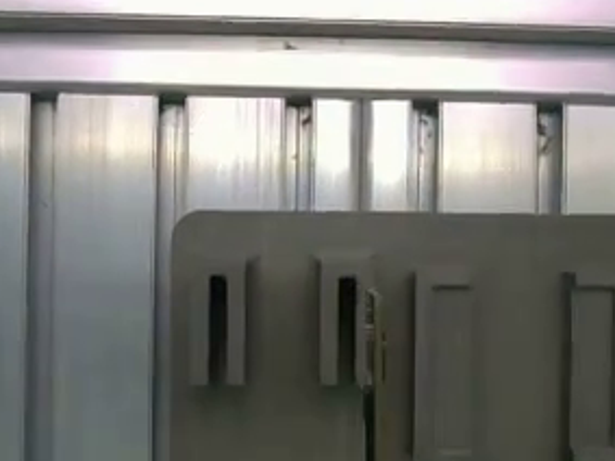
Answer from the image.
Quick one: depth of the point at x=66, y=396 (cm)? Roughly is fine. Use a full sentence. The point at x=66, y=396 sits 27 cm from the camera.
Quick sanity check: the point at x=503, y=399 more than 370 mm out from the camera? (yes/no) no
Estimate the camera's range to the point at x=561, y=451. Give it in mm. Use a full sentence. The distance from the camera to the point at x=561, y=451 is 263 mm.
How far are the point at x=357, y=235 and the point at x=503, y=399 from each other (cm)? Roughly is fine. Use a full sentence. The direct distance between the point at x=357, y=235 and the point at x=503, y=399 works out to 7 cm.
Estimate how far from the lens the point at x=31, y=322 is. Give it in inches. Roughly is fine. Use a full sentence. Seen from the camera, the point at x=31, y=322 lies at a depth of 11 in.
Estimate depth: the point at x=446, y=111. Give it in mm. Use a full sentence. Measured from the camera, the point at x=446, y=111 is 273 mm away.
